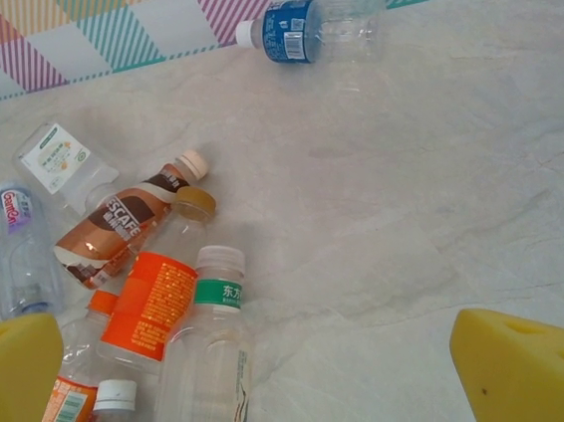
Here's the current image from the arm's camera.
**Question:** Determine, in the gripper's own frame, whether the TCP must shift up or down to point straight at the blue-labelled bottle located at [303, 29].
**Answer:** Up

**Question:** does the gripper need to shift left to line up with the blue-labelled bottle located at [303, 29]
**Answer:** No

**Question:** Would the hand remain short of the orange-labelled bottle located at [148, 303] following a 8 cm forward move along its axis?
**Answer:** Yes

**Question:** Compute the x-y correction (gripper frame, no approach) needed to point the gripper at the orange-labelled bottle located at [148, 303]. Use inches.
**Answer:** Left: 3.1 in, down: 5.7 in

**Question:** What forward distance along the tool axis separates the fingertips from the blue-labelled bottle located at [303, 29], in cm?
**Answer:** Around 35.7 cm

